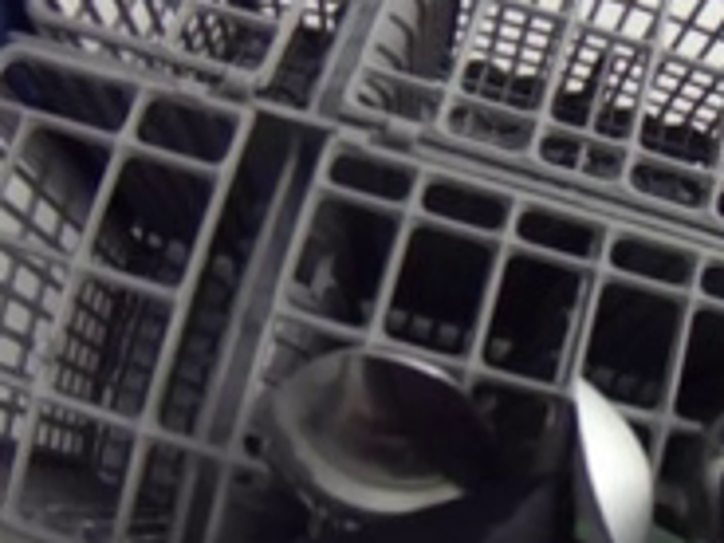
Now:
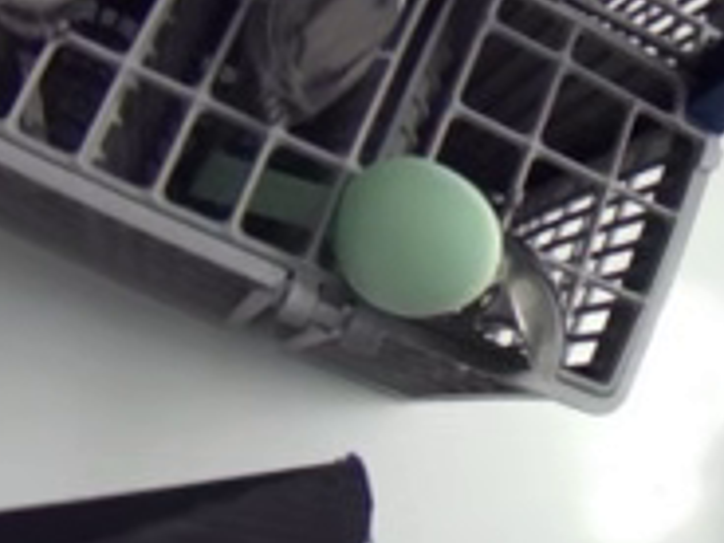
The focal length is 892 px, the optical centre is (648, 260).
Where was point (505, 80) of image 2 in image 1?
out of view
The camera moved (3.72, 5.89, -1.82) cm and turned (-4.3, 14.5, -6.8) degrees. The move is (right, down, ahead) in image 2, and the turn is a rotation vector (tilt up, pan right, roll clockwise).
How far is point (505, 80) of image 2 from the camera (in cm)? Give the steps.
Match in image 1: out of view, so can't triangulate
Depth ≈ 17.9 cm
